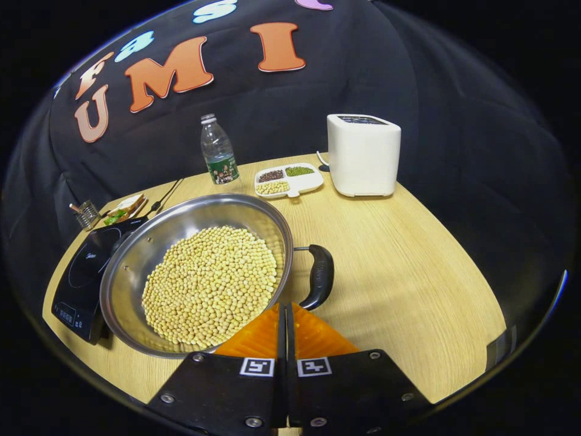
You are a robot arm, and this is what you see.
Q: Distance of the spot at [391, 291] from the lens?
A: Roughly 19.0 cm
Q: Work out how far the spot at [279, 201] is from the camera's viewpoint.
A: Roughly 38.5 cm
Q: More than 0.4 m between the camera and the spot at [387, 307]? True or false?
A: False
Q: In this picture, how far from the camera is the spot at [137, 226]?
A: Roughly 29.8 cm
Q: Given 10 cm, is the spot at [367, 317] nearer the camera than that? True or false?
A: False
